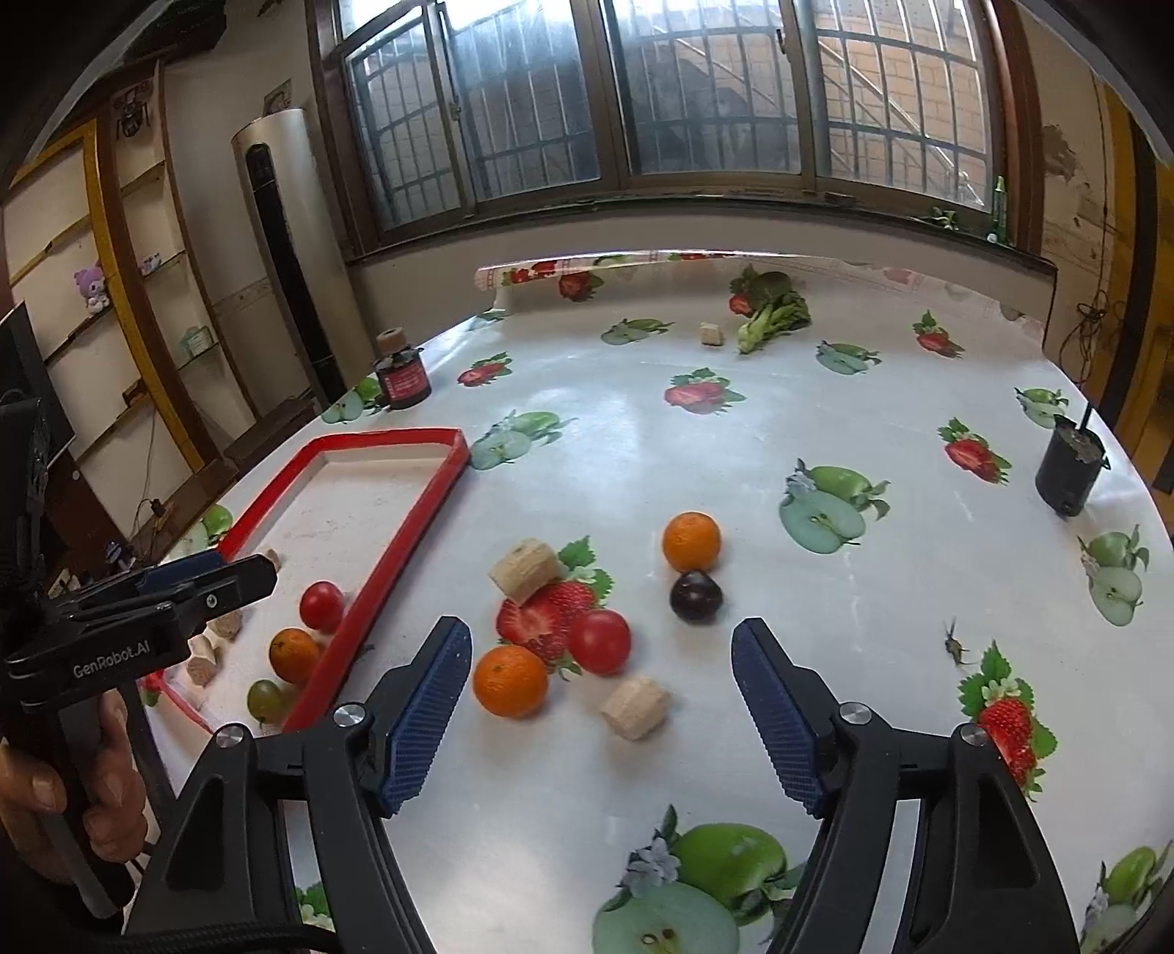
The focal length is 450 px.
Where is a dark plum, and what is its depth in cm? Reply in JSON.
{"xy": [695, 596], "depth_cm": 22.1}
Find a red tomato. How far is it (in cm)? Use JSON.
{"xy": [599, 641], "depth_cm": 20.6}
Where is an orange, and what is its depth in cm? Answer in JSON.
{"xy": [509, 680], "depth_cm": 19.1}
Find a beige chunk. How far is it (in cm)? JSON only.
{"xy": [634, 706], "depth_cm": 18.0}
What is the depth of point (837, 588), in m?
0.230
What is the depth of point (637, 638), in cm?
23.1
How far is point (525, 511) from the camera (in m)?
0.319
